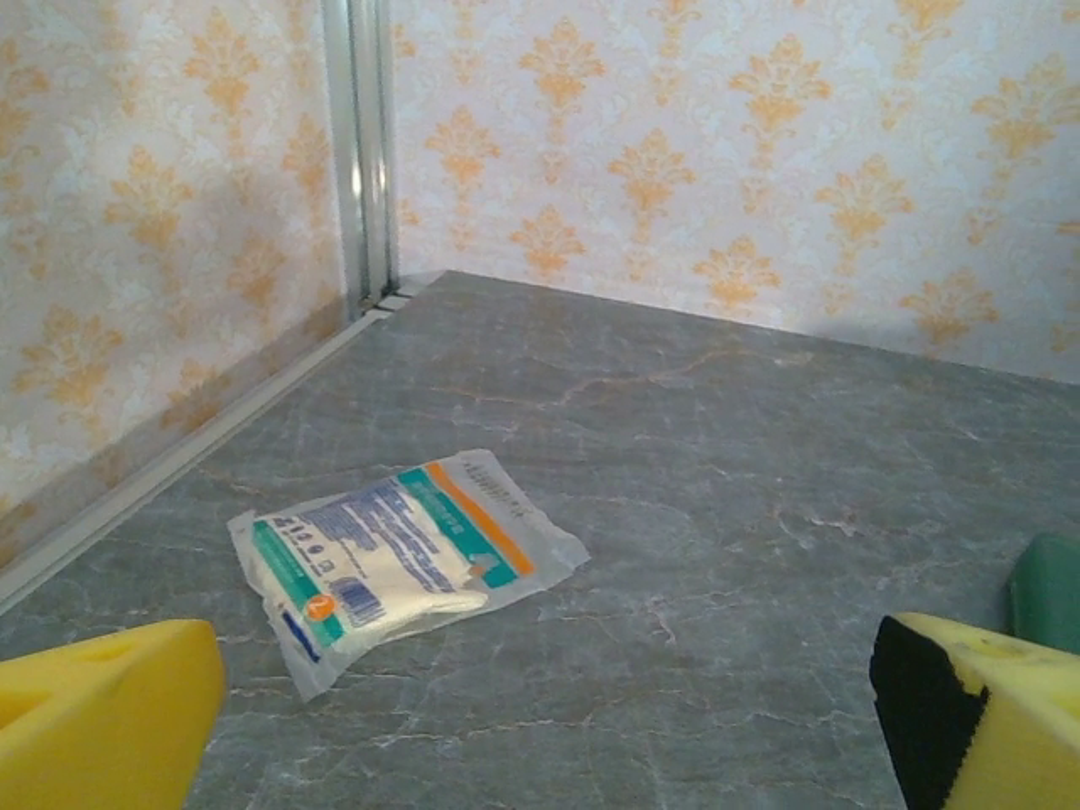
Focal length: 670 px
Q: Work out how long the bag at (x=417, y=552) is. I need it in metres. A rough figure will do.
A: 0.12 metres
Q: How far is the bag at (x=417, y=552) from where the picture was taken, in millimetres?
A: 269 millimetres
